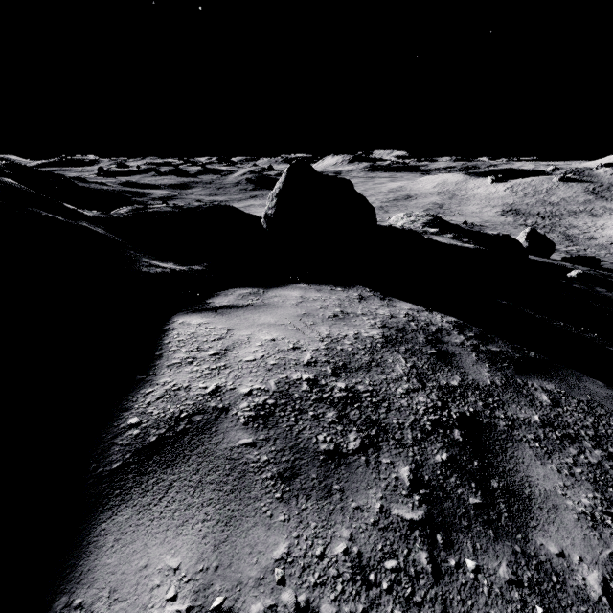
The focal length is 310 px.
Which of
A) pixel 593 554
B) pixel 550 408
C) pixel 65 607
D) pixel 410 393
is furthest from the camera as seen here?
pixel 550 408

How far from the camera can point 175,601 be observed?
1111 mm

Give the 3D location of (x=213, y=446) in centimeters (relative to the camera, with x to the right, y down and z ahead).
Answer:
(-54, 81, 177)

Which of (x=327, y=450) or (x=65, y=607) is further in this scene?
(x=327, y=450)

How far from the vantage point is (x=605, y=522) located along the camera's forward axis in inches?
75.0

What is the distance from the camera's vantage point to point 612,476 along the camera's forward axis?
7.64 feet

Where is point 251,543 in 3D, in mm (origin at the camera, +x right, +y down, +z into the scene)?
(-241, 1039, 1344)

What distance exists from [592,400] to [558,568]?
2.77 m

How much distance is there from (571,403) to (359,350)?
7.70ft

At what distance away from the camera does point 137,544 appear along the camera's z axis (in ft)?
4.17

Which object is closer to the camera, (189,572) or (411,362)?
(189,572)

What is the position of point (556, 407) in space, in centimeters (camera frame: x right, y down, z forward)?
(256, 104, 314)

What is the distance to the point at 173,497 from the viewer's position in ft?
4.83

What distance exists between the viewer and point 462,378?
128 inches

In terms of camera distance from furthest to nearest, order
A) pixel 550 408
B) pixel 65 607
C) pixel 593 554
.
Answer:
pixel 550 408, pixel 593 554, pixel 65 607

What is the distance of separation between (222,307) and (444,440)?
3.01m

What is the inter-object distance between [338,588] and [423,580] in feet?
1.33

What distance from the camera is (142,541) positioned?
4.20ft

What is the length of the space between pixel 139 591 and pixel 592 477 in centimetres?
296

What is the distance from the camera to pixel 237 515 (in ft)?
4.72

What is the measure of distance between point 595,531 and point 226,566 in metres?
2.14

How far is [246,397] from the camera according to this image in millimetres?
2219
